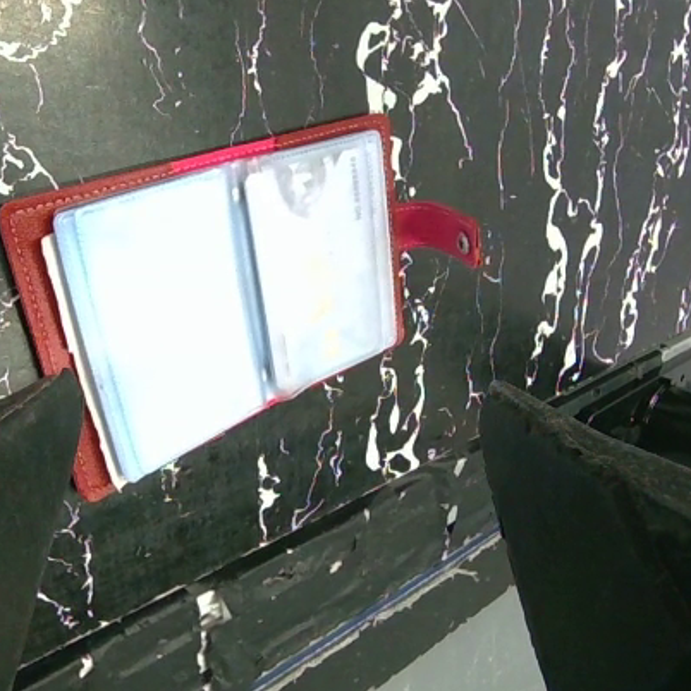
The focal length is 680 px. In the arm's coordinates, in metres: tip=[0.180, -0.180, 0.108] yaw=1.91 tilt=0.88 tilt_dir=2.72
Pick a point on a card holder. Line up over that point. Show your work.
Card holder: at (203, 286)
Going straight down, the gripper lands at: (109, 308)
Offset right in the picture ≈ 0.035 m
Offset up in the picture ≈ 0.001 m
Picture right, in the arm's axes = (cos(yaw), sin(yaw)) = (cos(1.91), sin(1.91)) = (-0.333, 0.943)
Picture up, in the arm's axes = (-sin(yaw), cos(yaw)) = (-0.943, -0.333)
Move = offset right * picture right + offset up * picture up = 0.035 * (-0.333, 0.943) + 0.001 * (-0.943, -0.333) = (-0.013, 0.033) m
Goal = tip + move = (0.180, -0.180) + (-0.013, 0.033) = (0.167, -0.147) m
Distance to move = sqrt((-0.013)^2 + 0.033^2) = 0.035 m
Lined up before the move (within 0.02 m)? 0.035 >= 0.02, so no
